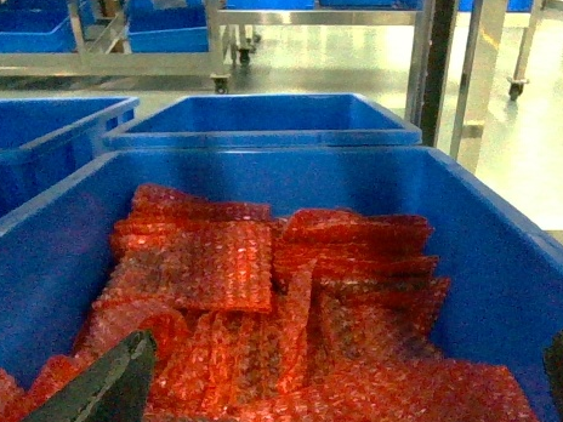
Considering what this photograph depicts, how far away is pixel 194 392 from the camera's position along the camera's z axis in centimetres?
28.0

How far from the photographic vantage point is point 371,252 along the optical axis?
0.436 metres

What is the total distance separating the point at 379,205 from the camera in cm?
53.7

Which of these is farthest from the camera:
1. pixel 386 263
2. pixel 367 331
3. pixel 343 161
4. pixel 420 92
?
pixel 420 92

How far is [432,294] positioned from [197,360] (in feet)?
0.725

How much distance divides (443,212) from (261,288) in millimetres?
187

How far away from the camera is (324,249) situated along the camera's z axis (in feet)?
1.423

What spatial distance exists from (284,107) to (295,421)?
0.779 meters

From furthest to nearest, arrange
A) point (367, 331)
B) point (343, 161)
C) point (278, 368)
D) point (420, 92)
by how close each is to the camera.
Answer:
point (420, 92) → point (343, 161) → point (367, 331) → point (278, 368)

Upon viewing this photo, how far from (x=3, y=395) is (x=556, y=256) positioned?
0.308 meters

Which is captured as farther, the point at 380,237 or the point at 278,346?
the point at 380,237

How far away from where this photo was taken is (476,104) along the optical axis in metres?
0.774

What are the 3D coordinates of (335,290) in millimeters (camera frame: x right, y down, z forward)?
(47, 69, 416)

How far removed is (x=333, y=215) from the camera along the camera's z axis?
0.442 meters

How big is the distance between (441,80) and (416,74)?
0.039m

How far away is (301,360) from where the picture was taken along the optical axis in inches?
11.82

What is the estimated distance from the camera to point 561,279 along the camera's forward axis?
24.3 centimetres

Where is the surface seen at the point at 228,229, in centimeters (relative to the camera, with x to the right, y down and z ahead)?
(-4.9, 1.8, 45.1)

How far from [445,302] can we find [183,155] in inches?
11.82

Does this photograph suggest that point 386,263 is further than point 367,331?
Yes

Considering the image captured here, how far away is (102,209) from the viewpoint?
1.481 ft

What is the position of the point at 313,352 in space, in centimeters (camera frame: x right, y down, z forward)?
(2.4, 10.4, 35.0)
